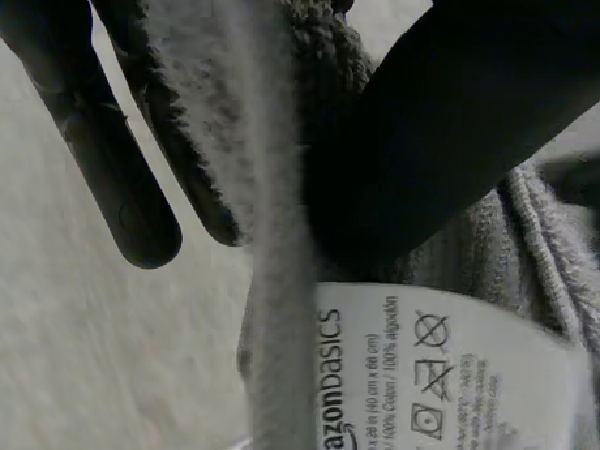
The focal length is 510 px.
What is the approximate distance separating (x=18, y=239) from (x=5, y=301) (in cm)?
7.8

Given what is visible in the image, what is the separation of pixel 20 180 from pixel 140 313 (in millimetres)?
227

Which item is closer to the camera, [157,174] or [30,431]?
[30,431]

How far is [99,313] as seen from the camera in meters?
0.667

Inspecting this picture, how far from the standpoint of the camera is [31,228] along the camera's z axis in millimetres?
634

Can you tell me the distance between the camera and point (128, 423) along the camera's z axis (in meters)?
0.675

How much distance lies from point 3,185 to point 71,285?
146mm

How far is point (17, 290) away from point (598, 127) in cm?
138.2

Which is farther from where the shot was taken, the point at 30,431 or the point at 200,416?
the point at 200,416

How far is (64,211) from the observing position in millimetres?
655

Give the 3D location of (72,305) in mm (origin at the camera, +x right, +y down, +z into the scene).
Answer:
(-293, 105, 651)

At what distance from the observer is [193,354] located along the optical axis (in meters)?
0.730

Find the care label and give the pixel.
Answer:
(437,403)

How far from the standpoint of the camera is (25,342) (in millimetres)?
619

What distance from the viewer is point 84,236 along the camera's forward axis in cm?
66.5

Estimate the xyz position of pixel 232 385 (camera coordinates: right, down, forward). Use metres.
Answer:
(-0.101, 0.242, 0.757)

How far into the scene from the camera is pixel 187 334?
726 mm
